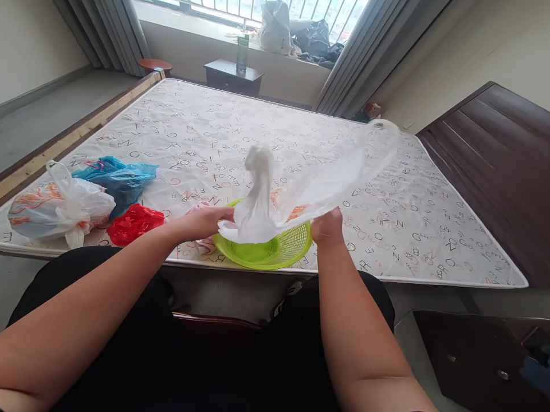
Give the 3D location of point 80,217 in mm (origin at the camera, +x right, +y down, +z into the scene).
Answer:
(-496, 38, 430)

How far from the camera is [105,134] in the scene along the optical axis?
0.754m

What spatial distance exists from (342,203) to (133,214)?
847 mm

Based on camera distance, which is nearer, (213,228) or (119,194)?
(213,228)

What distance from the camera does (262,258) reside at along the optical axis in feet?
1.986

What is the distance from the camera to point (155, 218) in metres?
0.546

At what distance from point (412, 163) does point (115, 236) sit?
1.745m

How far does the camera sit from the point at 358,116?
80.72 inches

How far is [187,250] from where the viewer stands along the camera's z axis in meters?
0.564

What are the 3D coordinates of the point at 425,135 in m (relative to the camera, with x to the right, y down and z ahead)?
(1.239, -0.766, 1.519)

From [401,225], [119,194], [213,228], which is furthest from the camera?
[401,225]

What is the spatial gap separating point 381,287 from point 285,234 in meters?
0.330

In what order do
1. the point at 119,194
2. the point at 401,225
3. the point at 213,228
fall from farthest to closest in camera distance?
the point at 401,225 > the point at 119,194 > the point at 213,228

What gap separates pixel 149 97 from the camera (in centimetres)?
96.5

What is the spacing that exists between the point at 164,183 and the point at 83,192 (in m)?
0.285

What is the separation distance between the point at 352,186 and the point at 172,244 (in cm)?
94.7

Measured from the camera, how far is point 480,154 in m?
1.172

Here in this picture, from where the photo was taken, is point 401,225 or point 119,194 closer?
point 119,194

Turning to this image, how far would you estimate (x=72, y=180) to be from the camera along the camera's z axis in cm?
43.3

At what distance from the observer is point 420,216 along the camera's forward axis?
0.974 meters

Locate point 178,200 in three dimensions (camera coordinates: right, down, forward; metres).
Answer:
(-0.373, -0.029, 0.668)

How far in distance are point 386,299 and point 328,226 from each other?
26.4 cm
